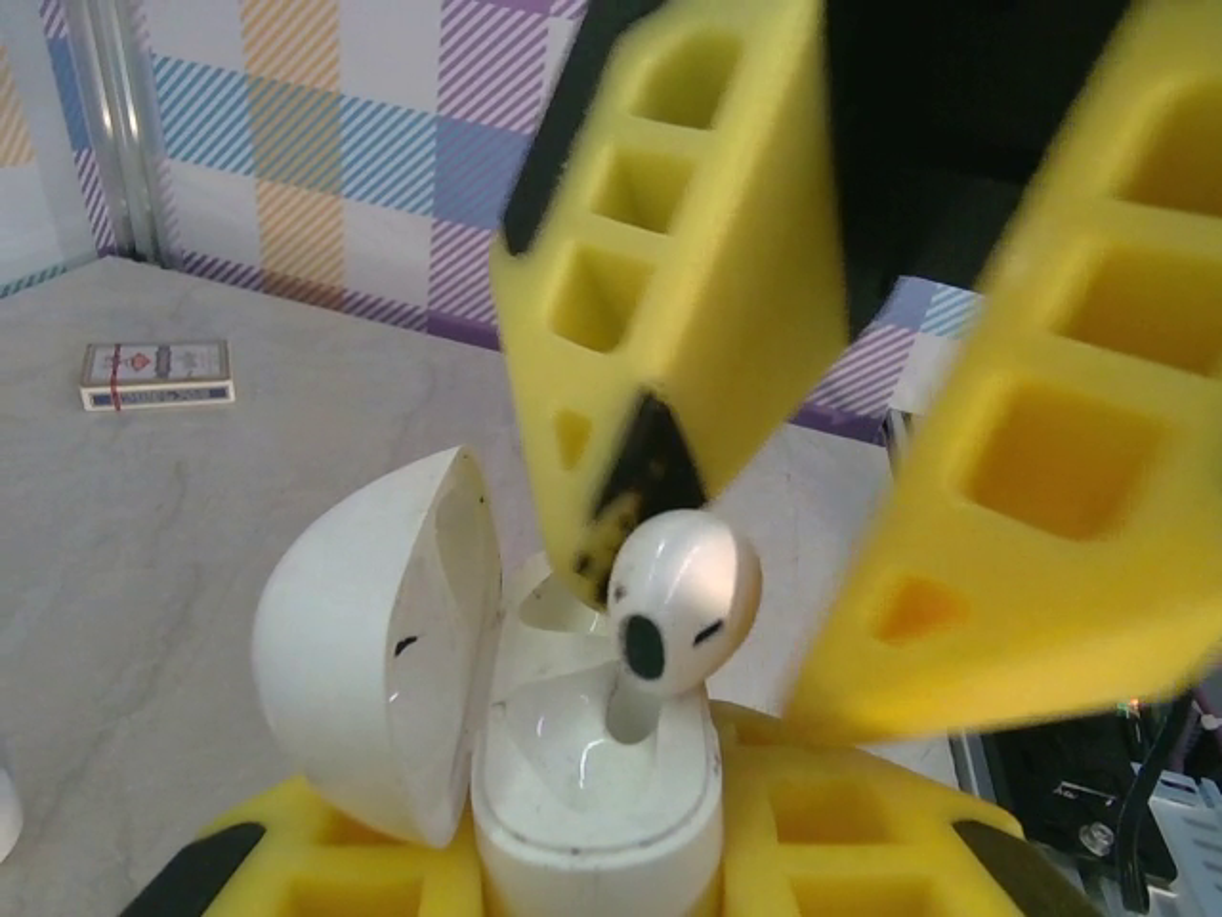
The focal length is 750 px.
- the earbud physical width: 13 millimeters
- depth reading for the earbud: 59 millimeters
